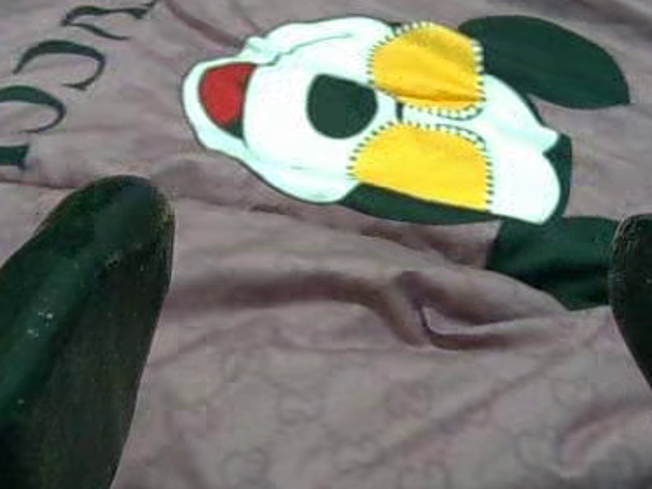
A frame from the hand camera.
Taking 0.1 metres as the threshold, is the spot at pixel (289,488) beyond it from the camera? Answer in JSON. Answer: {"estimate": true}
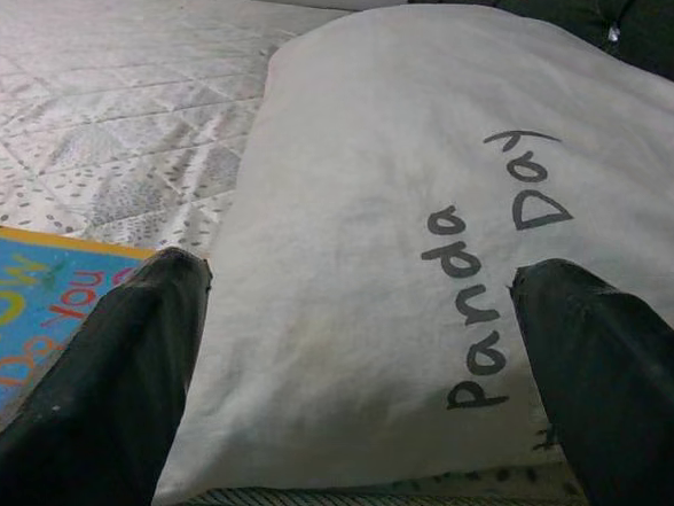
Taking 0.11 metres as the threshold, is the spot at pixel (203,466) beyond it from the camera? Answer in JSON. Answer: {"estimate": true}
